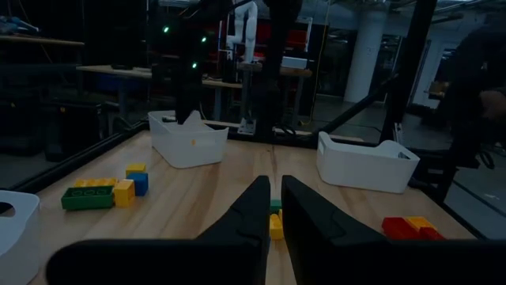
- Identify whether the blue cube is left or right of the gripper in the image.
- left
- Identify whether the green block at <83, 198> is left or right of the gripper in the image.
- left
- Identify whether the red block at <398, 229> is left or right of the gripper in the image.
- right
